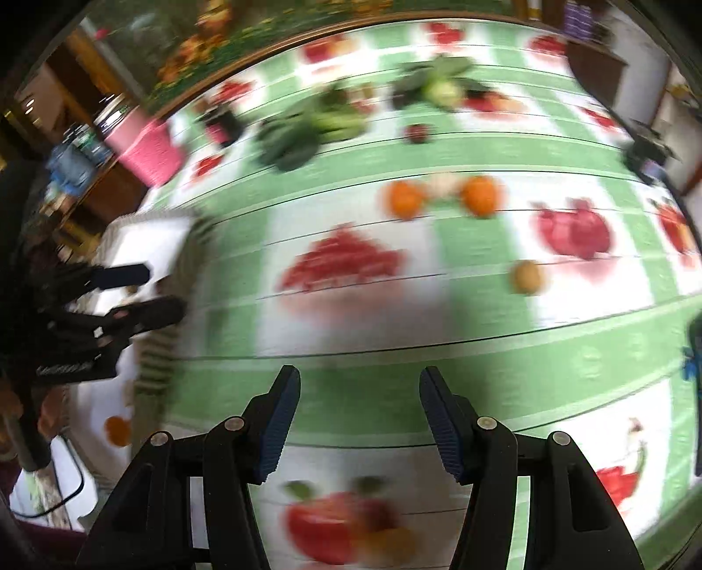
Measure the straight-line distance from the brown fruit located at (526, 276) to the spot at pixel (409, 167).
A. 13.8 cm B. 6.7 cm
A.
Estimate the camera's range to the tray located at (145, 245).
A. 27.0 cm B. 15.2 cm
A.
When you look at this photo, can you tell me which of the two, the oranges located at (402, 200) or the brown fruit located at (526, 276), is positioned farther away from the camera that took it?
A. the oranges B. the brown fruit
A.
Need the farther of the spot at pixel (370, 344) and the spot at pixel (205, 140) from the camera.
A. the spot at pixel (370, 344) B. the spot at pixel (205, 140)
B.
Out of the spot at pixel (386, 193) and the spot at pixel (409, 167), which is closer in?
A. the spot at pixel (386, 193) B. the spot at pixel (409, 167)
A.
Range to the spot at pixel (466, 184)?
A. 16.8 cm B. 9.4 cm C. 29.8 cm
A.
Can you tell how far the spot at pixel (472, 369) is from the camera?
A. 80.9 cm B. 26.2 cm C. 46.1 cm D. 15.0 cm
D.
